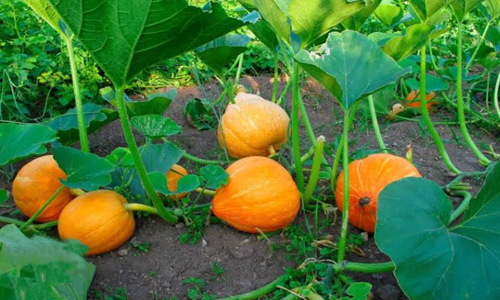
### Nearer to camera: the large green leaf @ x=351, y=66, or the hairy stem @ x=460, y=106?
The large green leaf

### Where along the depth axis is the green stem @ x=345, y=189, counting from the camera?
Approx. 1.72 m

### Ranking point x=241, y=151 and the orange pumpkin @ x=257, y=196 by distance from the camera, which comes out farther?
Point x=241, y=151

### Give me the difference in range between point x=146, y=239 and point x=127, y=37, the first being farther.
Approx. 0.37 m

